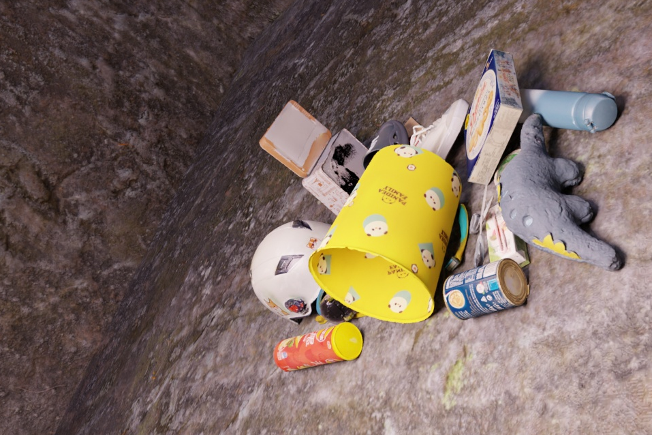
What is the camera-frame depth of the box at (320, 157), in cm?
145.6
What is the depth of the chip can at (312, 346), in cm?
124.9
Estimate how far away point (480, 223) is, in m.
1.032
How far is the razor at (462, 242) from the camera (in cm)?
112.8
